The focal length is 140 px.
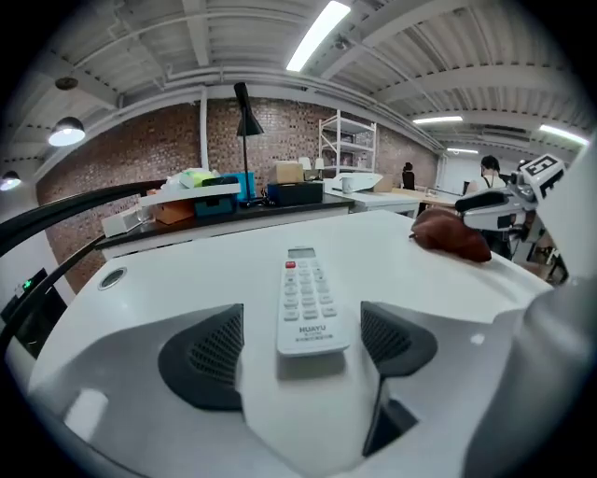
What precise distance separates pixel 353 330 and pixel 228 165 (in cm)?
278.4

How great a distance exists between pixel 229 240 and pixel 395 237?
32.7 cm

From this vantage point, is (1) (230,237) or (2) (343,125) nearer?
(1) (230,237)

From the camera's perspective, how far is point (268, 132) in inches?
85.90

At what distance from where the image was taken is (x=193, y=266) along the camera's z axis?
17.3 cm

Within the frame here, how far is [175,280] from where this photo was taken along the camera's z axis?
144mm

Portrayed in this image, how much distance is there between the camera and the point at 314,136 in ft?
8.176

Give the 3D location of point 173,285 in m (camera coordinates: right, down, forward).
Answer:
(-0.159, 0.062, 0.136)

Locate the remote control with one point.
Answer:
(312,300)

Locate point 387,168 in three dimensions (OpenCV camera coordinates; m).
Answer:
(2.503, -1.957, 3.457)

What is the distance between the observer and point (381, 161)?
3.304 m

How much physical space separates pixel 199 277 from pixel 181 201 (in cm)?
44.5

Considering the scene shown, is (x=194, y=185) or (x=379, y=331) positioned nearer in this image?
(x=379, y=331)

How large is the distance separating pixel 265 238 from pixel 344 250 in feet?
0.467

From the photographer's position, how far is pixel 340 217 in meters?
0.372

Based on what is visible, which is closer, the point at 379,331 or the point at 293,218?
the point at 379,331

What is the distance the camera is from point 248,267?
0.178 m

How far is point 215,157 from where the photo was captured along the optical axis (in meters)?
2.031
